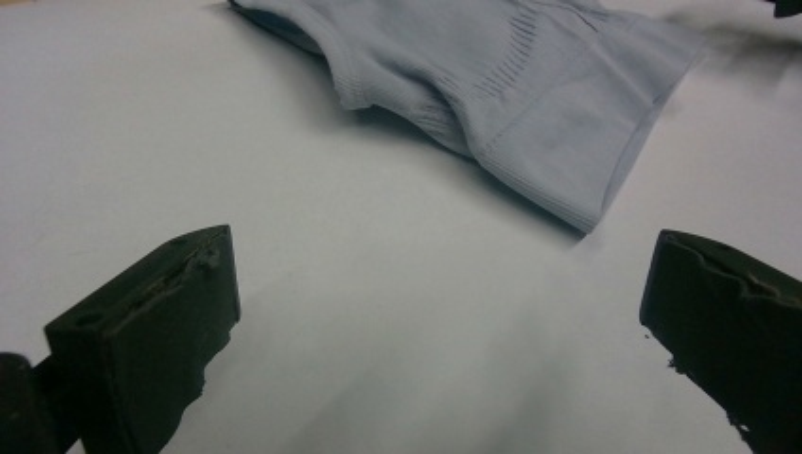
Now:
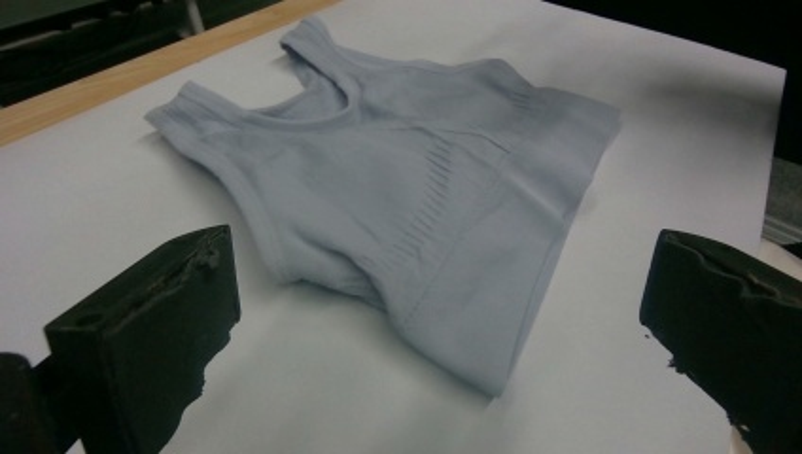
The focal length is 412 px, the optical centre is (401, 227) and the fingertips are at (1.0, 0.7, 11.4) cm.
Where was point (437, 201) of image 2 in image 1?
[520, 58]
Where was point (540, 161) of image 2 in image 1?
[630, 46]
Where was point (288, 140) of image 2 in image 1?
out of view
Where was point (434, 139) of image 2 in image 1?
[518, 7]
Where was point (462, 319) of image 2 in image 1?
[548, 158]
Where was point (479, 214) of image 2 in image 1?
[564, 78]
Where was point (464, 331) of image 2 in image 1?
[550, 169]
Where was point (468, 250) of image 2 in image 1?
[553, 104]
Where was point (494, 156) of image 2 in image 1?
[583, 29]
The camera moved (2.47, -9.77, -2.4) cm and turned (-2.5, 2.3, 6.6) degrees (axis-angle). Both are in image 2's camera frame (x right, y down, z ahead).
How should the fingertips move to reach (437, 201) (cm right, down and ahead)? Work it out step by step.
In image 1: (520, 58)
Lens distortion: small
With the camera's turn undone = (520, 58) rotated by (2.5, -2.3, -6.6) degrees = (483, 27)
Disparity in y = 27 - 201 = -174 px
Pixels from centre = 27 - 227 = -200 px
Depth = (focal length * move down - pixels from centre * move ahead) / disparity = (412 * (-9.77) - (-200) * (-2.4)) / (-174) = (-4025.24 - 480) / (-174) = -4505.24 / (-174) = 25.9 cm
Right of the camera = (x - centre x) * depth / focal length = (437 - 401) * 25.9 / 412 = 2.3 cm
Down from the camera = (y - centre y) * depth / focal length = (201 - 227) * 25.9 / 412 = -1.6 cm
Offset = (right, down, depth) - fingertips = (2.3, -1.6, 25.9) - (1.0, 0.7, 11.4) = (1.3, -2.3, 14.5) cm
Between the fingers? no
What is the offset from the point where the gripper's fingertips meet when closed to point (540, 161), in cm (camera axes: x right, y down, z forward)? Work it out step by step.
In image 1: (630, 46)
Lens distortion: small
With the camera's turn undone = (630, 46) rotated by (2.5, -2.3, -6.6) degrees = (590, 4)
Disparity in y = 4 - 161 = -157 px
Pixels from centre = 4 - 227 = -223 px
Depth = (focal length * move down - pixels from centre * move ahead) / disparity = (412 * (-9.77) - (-223) * (-2.4)) / (-157) = (-4025.24 - 535.2) / (-157) = -4560.44 / (-157) = 29.0 cm
Right of the camera = (x - centre x) * depth / focal length = (540 - 401) * 29.0 / 412 = 9.8 cm
Down from the camera = (y - centre y) * depth / focal length = (161 - 227) * 29.0 / 412 = -4.6 cm
Offset = (right, down, depth) - fingertips = (9.8, -4.6, 29.0) - (1.0, 0.7, 11.4) = (8.8, -5.3, 17.6) cm
Between the fingers? no
